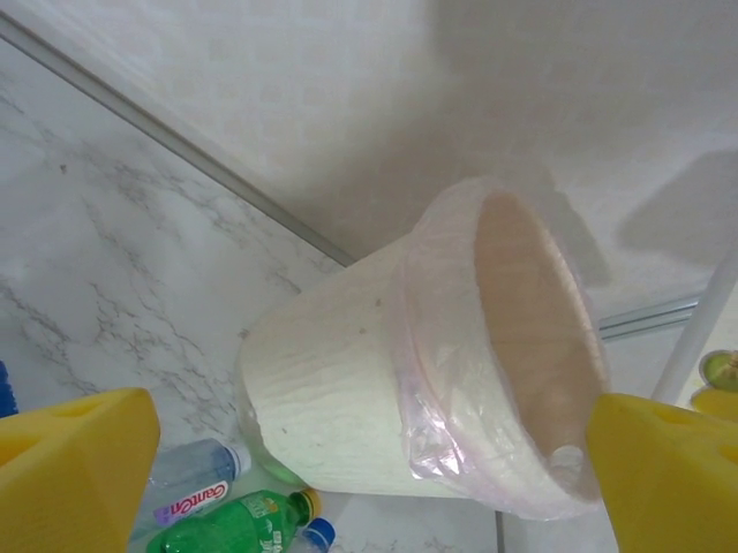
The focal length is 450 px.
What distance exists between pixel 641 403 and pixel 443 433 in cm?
21.7

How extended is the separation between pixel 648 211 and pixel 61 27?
69.1 cm

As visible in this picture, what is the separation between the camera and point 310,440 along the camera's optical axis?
39.2 cm

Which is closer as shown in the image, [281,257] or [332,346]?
[332,346]

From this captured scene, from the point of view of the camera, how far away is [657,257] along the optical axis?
65.8 centimetres

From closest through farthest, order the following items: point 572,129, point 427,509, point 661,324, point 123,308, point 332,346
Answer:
point 332,346 → point 123,308 → point 572,129 → point 427,509 → point 661,324

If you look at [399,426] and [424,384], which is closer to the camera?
[424,384]

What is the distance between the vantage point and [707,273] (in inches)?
26.87

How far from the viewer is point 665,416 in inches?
3.12

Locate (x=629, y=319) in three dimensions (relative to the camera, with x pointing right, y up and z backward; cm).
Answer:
(46.6, -8.1, -79.8)

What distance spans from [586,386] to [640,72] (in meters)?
0.306

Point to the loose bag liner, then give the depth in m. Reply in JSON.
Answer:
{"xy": [421, 380], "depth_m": 0.294}

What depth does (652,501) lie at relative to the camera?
0.074 metres

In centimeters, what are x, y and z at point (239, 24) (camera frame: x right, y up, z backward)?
(-11.9, 23.2, -41.5)

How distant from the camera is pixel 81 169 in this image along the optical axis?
42.2cm

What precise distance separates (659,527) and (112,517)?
0.094 metres

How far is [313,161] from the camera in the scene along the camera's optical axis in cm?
55.4

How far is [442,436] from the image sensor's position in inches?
11.30
